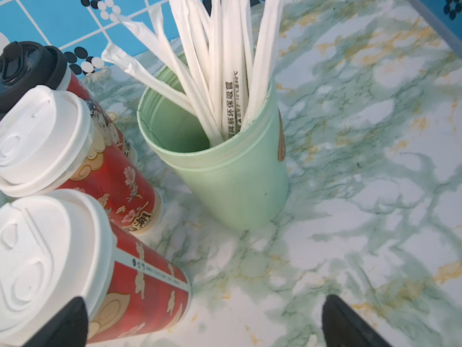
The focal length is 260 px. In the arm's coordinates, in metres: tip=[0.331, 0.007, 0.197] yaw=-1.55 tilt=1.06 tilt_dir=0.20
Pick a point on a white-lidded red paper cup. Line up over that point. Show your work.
White-lidded red paper cup: at (50, 251)
Going straight down, the gripper lands at: (259, 329)
Error right in the image ~ -0.082 m
Error up in the image ~ 0.028 m
Image right, in the arm's axes = (cos(yaw), sin(yaw)) = (cos(-1.55), sin(-1.55)) = (0.021, -1.000)
Image up, in the arm's axes = (-sin(yaw), cos(yaw)) = (1.000, 0.021)
Move = error right * image right + error up * image up = -0.082 * (0.021, -1.000) + 0.028 * (1.000, 0.021) = (0.026, 0.083) m
Target = tip + move = (0.331, 0.007) + (0.026, 0.083) = (0.357, 0.090) m
Length of the move = sqrt(0.026**2 + 0.083**2) = 0.087 m
Lined up to begin with (within 0.02 m)? 0.087 >= 0.02, so no
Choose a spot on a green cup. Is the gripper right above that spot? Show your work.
Green cup: at (233, 174)
Going straight down, the gripper lands at: (259, 329)
Error right in the image ~ 0.005 m, ignoring height (the point only appears left of the landing spot because of the viewpoint)
Error up in the image ~ 0.090 m
Image right, in the arm's axes = (cos(yaw), sin(yaw)) = (cos(-1.55), sin(-1.55)) = (0.021, -1.000)
Image up, in the arm's axes = (-sin(yaw), cos(yaw)) = (1.000, 0.021)
Move = error right * image right + error up * image up = 0.005 * (0.021, -1.000) + 0.090 * (1.000, 0.021) = (0.090, -0.003) m
Target = tip + move = (0.331, 0.007) + (0.090, -0.003) = (0.421, 0.004) m
Length of the move = sqrt(0.090**2 + (-0.003)**2) = 0.090 m
Lined up (within 0.02 m)? 0.090 >= 0.02, so no
